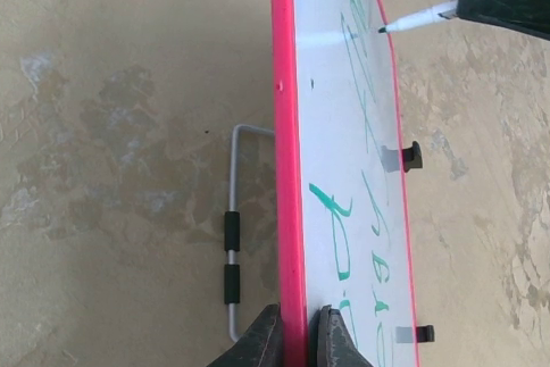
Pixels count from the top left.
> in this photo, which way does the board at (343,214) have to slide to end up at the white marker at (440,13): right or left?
right
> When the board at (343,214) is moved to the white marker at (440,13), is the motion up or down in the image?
up
